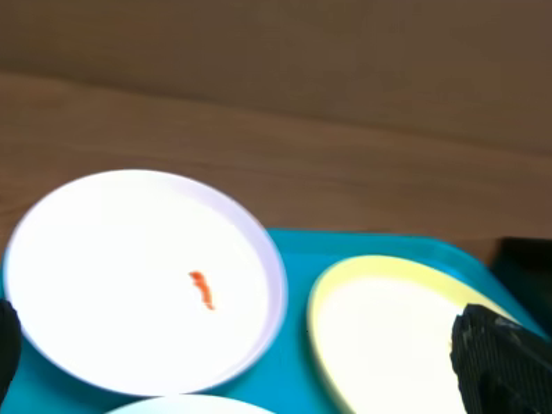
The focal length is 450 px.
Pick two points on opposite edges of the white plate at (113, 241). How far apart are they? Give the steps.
True size ≈ 18.0 cm
Opposite edges: (4, 282), (285, 282)
Size in the image = 285 - 4 = 281 px
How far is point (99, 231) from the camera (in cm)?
33.2
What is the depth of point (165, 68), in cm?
60.0
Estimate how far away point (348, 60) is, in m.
0.626
